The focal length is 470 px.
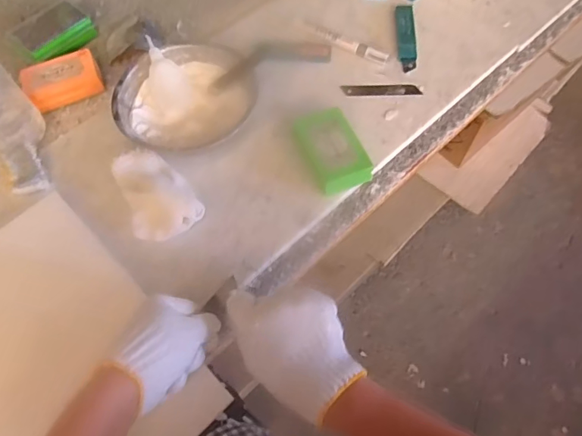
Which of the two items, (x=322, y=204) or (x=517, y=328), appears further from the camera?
(x=517, y=328)

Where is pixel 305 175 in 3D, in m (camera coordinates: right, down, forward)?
(0.017, -0.049, 0.539)

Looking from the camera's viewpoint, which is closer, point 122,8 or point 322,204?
point 322,204

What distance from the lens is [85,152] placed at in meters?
0.57

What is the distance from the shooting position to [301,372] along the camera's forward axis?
38.5 cm

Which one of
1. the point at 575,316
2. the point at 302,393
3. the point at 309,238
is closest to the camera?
the point at 302,393

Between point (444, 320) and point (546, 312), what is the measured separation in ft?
0.85

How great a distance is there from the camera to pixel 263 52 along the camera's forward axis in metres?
0.61

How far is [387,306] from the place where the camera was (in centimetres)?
123.6

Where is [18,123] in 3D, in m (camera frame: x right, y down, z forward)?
(-0.323, -0.112, 0.568)

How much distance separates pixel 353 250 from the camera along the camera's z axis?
1114 millimetres

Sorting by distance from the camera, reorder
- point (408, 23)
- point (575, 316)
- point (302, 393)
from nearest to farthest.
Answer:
point (302, 393) < point (408, 23) < point (575, 316)

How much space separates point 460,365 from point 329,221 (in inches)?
34.81

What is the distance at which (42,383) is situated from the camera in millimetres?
454

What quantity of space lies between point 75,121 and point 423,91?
1.441 feet

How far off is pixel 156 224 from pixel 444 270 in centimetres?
94.1

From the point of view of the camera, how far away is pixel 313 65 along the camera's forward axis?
60.8cm

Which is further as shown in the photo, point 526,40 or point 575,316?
point 575,316

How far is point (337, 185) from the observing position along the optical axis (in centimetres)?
51.3

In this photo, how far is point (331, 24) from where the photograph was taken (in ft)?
2.10

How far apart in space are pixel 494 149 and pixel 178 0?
0.91m

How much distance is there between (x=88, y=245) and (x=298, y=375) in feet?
0.88

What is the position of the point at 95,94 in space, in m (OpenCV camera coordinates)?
(-0.249, -0.158, 0.610)
